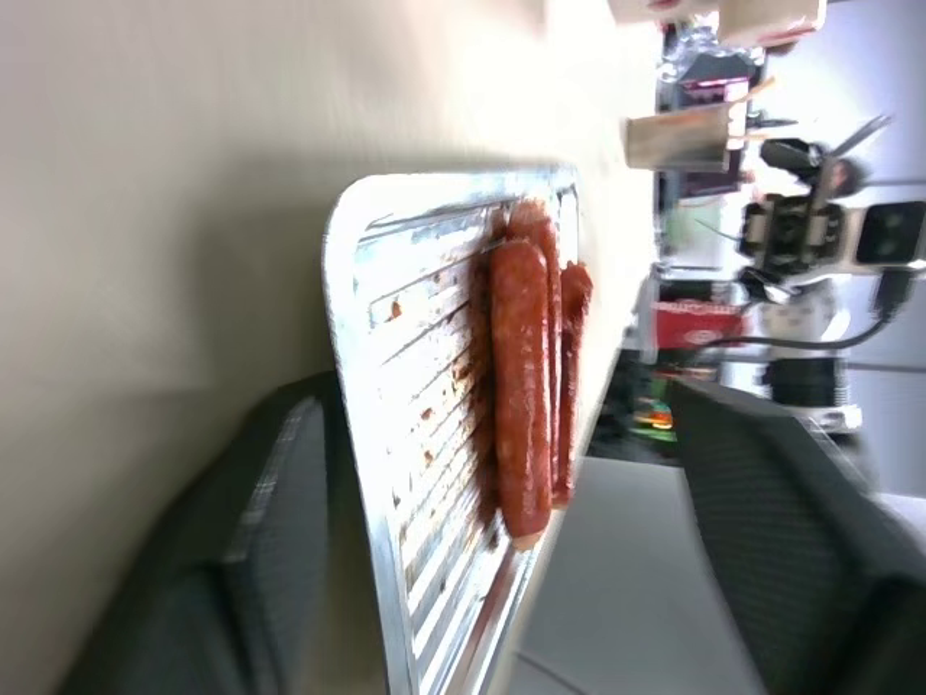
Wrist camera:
I'm curious how wide the red sausage at pixel (x=518, y=267) is.
1.5cm.
For this image, determine the depth of the tray at pixel (x=407, y=235).
a: 27.5cm
b: 18.1cm
c: 12.0cm
d: 7.9cm
c
What depth does the camera see the red sausage at pixel (x=518, y=267) at?
a: 26.3cm
b: 15.4cm
c: 9.0cm
d: 5.3cm
b
Please determine how far apart the red sausage at pixel (x=518, y=267) and the tray at pixel (x=407, y=235) are.
a: 4.3cm
b: 6.6cm
c: 15.0cm
d: 9.9cm
a
